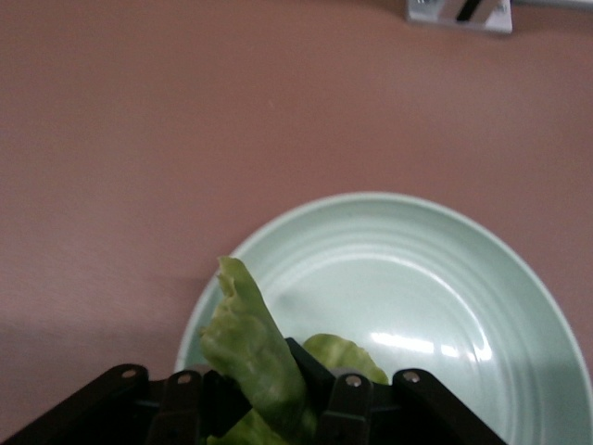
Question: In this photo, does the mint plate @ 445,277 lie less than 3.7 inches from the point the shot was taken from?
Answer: no

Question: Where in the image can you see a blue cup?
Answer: blue cup not visible

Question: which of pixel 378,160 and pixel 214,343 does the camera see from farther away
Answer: pixel 378,160

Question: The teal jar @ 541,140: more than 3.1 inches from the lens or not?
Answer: teal jar not visible

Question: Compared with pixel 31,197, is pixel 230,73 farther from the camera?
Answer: yes

